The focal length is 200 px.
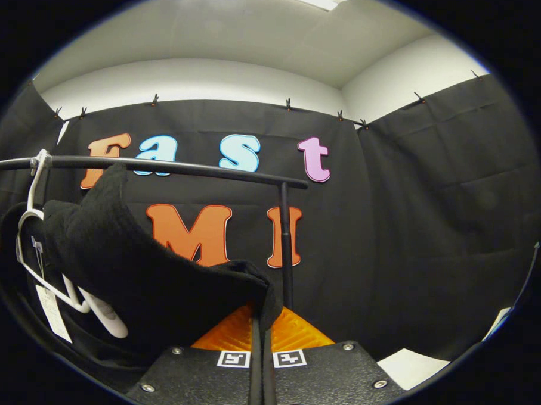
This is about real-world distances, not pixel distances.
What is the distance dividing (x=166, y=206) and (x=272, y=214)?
1.614ft

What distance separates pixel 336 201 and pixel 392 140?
0.57 metres

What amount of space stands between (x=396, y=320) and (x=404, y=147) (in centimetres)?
108.1

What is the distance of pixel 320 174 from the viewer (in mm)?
983

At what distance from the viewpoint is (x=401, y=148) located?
860mm

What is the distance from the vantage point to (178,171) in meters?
0.23

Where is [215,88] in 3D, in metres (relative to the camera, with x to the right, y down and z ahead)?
(-0.547, -1.361, 1.591)

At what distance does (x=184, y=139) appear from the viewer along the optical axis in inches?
34.26

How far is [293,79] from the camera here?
1.95m

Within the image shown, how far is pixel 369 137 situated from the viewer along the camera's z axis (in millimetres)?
1087

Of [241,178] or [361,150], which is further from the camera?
[361,150]

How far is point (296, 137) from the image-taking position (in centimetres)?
102.0

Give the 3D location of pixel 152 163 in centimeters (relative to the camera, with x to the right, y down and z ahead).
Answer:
(-15.3, -6.0, 21.0)

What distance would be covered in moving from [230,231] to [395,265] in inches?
34.35

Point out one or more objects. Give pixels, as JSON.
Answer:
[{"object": "garment", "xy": [136, 265]}]

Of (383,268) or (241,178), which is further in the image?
(383,268)

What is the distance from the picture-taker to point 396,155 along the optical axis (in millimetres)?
893

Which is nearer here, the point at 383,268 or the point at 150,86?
the point at 383,268
